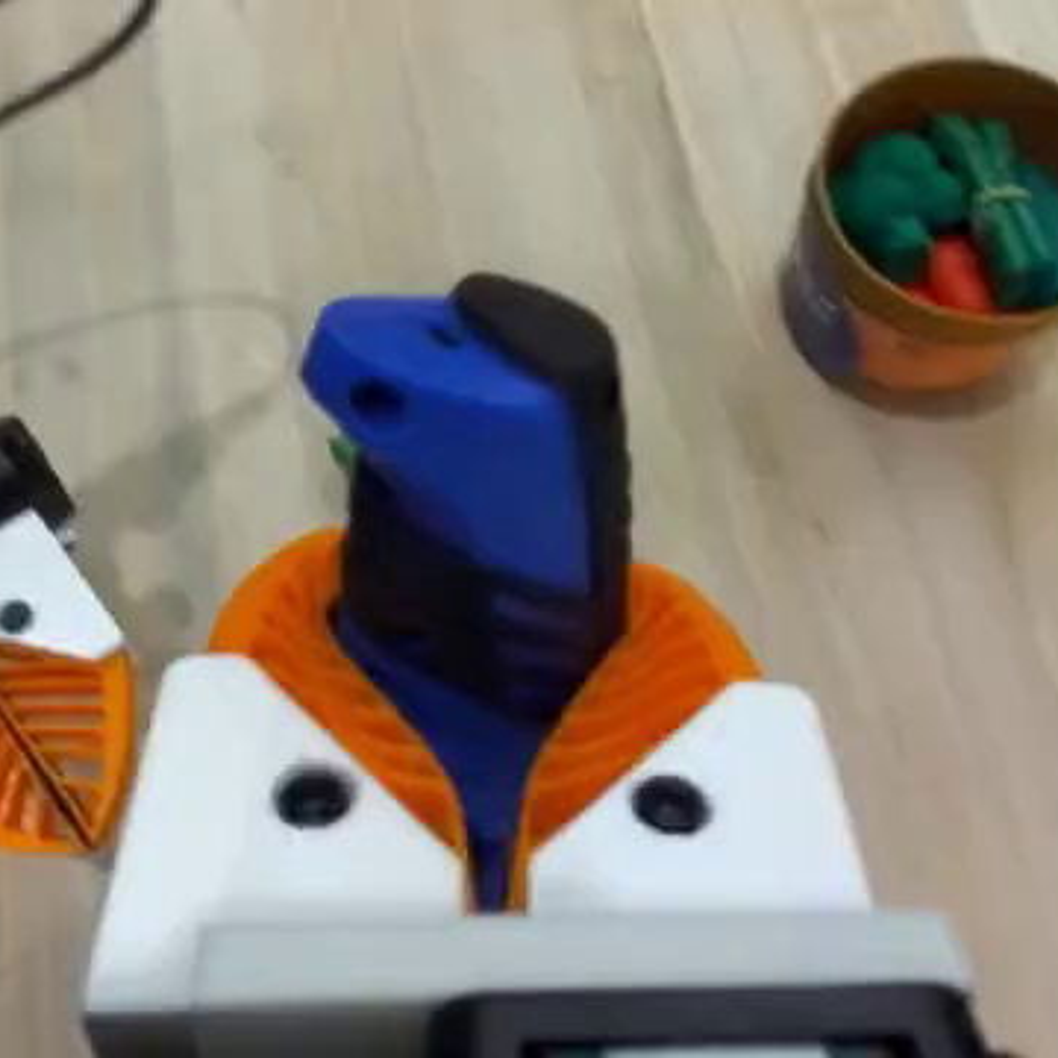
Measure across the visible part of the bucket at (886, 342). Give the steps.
Real size: about 14.7 cm
Edges: (921, 388), (1013, 69)
Size in the image = sqrt((1013 - 921)^2 + (388 - 69)^2) = 332 px
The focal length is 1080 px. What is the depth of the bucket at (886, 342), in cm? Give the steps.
Distance from the camera = focal length * real size / size in the image = 1080 * 14.7 / 332 = 47.8 cm
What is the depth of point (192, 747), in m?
0.125
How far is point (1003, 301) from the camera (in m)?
0.486
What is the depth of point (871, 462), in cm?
51.9
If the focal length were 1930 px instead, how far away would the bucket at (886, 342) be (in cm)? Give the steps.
Distance from the camera = focal length * real size / size in the image = 1930 * 14.7 / 332 = 85.5 cm
